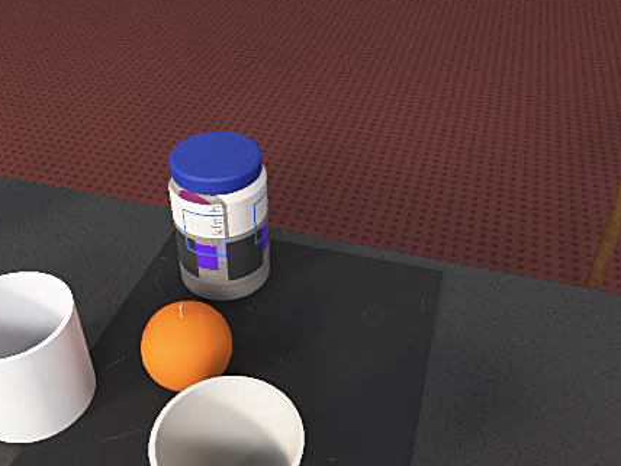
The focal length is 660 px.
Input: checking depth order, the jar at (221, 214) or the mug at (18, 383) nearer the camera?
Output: mug
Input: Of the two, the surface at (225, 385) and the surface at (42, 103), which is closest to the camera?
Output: surface at (225, 385)
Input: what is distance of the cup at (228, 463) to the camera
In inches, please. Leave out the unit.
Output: 16.0
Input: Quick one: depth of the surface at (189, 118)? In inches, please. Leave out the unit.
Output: 79.5
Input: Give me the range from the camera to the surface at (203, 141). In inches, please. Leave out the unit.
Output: 19.7
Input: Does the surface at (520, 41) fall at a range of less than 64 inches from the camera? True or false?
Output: False
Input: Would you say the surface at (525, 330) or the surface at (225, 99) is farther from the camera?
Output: surface at (225, 99)
